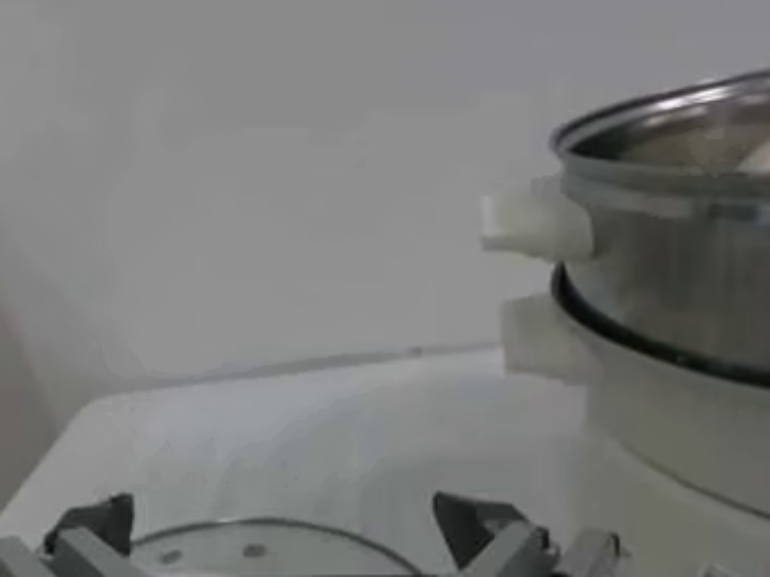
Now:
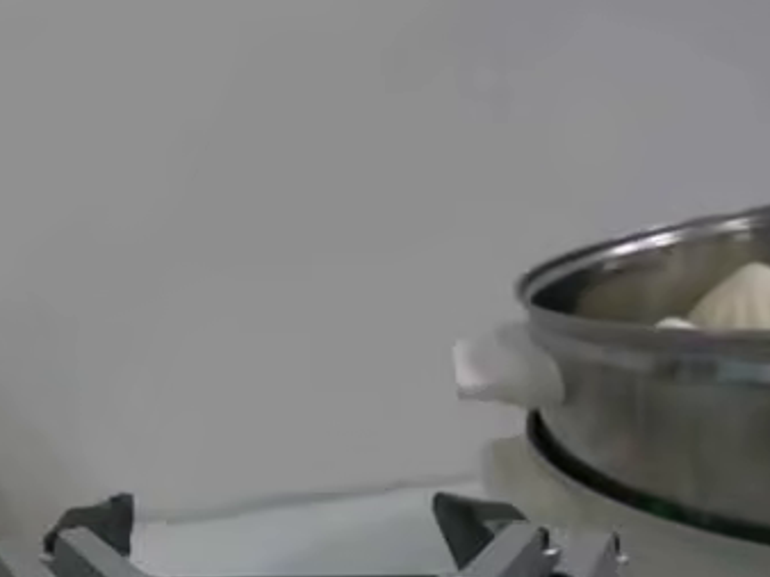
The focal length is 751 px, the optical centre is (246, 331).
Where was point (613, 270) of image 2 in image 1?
[656, 126]
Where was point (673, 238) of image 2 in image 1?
[723, 93]
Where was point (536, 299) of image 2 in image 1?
[573, 150]
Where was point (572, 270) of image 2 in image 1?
[613, 124]
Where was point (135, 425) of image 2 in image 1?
[155, 287]
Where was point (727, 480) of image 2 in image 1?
[755, 328]
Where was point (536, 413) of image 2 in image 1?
[562, 269]
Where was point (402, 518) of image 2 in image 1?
[422, 385]
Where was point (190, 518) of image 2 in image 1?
[209, 379]
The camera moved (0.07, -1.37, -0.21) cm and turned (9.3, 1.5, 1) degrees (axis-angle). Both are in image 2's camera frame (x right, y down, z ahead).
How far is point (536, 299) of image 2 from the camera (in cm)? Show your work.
In image 1: (573, 150)
Lens distortion: small
Without the rotation = (573, 150) rotated by (-9.3, -1.5, -1) degrees = (540, 271)
Parallax in y = 271 − 299 = -28 px
Pixels from centre = 271 − 331 = -60 px
Depth = (focal length × move down − pixels from centre × move ahead) ÷ parallax = (751 × (-1.37) − (-60) × (-0.21)) ÷ (-28) = (-1028.87 − 12.6) ÷ (-28) = -1041.47 ÷ (-28) = 37.2 cm
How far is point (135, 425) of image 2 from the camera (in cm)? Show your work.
In image 1: (155, 287)
Lens distortion: small
Without the rotation = (155, 287) rotated by (-9.3, -1.5, -1) degrees = (135, 411)
Parallax in y = 411 − 425 = -14 px
Pixels from centre = 411 − 331 = 80 px
Depth = (focal length × move down − pixels from centre × move ahead) ÷ parallax = (751 × (-1.37) − 80 × (-0.21)) ÷ (-14) = (-1028.87 − (-16.8)) ÷ (-14) = -1012.07 ÷ (-14) = 72.3 cm
